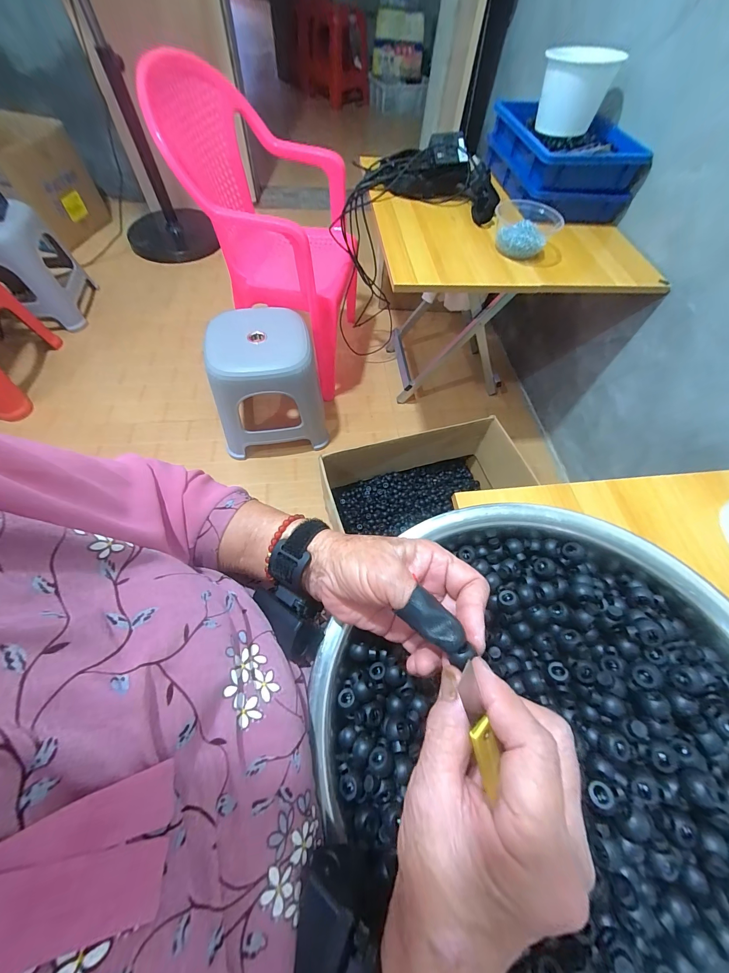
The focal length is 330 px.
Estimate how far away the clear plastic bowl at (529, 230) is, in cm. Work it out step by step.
Edge pixels: (496, 225), (564, 225)
Actual size ≈ 14.3 cm
Size in the image = 564 - 496 = 68 px
Depth = focal length * actual size / size in the image = 330 * 14.3 / 68 = 69.4 cm
